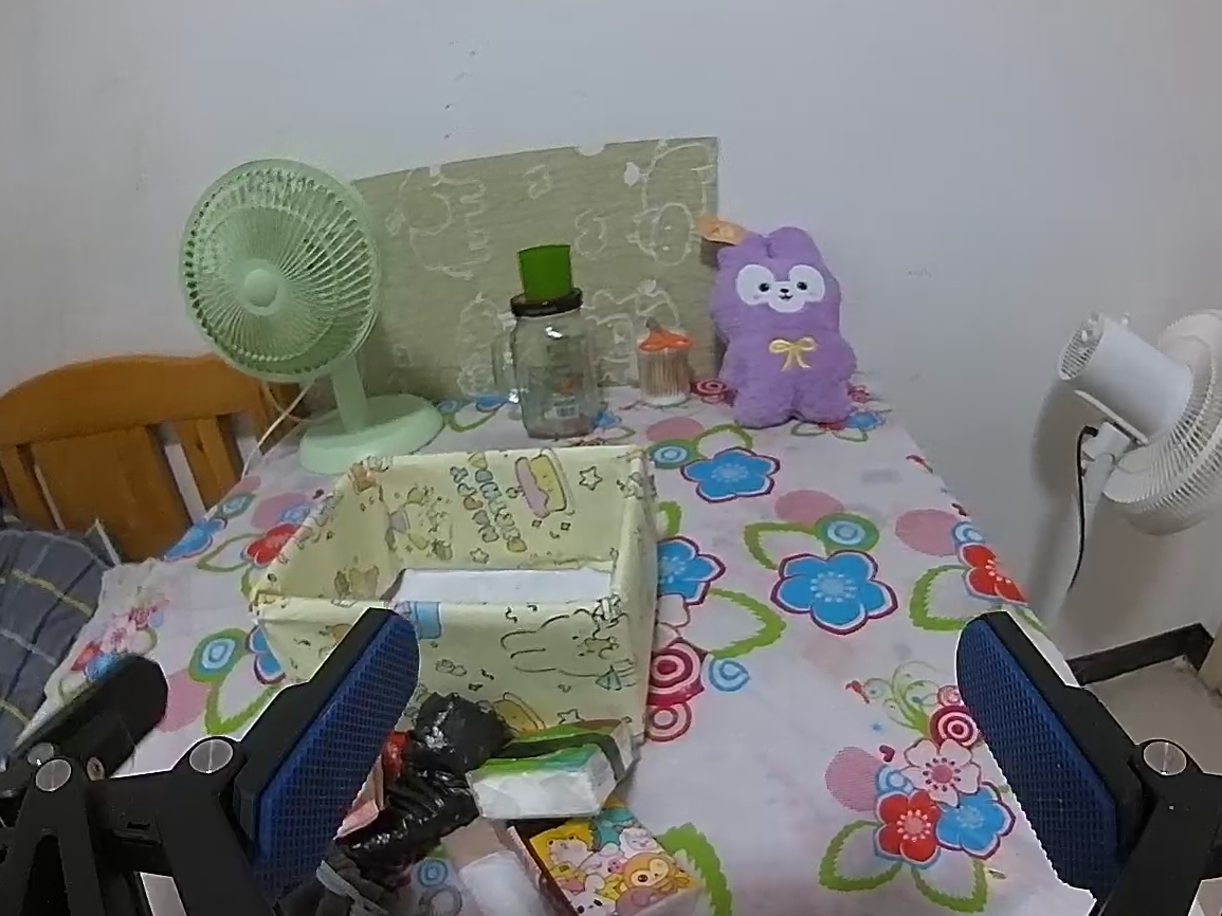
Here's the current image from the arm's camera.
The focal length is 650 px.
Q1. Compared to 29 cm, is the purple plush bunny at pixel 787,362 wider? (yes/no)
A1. No

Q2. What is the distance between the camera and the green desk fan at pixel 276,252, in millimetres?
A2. Estimated at 470 mm.

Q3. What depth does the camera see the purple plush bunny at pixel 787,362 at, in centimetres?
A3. Somewhere near 62.4 cm.

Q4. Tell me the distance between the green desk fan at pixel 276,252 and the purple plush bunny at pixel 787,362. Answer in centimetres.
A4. Estimated: 48.7 cm.

